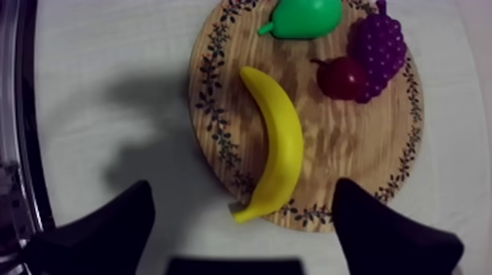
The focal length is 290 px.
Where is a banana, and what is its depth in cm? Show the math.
Pixel: (279, 178)
Endpoints: (266, 213), (273, 79)
Size in pixels = √((273 − 266)² + (213 − 79)²) = 134 px
Real size ≈ 12.4 cm
Depth = focal length × real size / size in pixels = 290 × 12.4 / 134 = 26.8 cm
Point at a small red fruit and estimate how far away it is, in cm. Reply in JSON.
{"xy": [340, 75], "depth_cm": 27.2}
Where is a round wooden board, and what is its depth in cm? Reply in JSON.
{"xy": [361, 137], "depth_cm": 31.7}
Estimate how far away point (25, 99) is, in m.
0.220
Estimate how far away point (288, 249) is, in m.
0.291
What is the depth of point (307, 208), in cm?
28.8
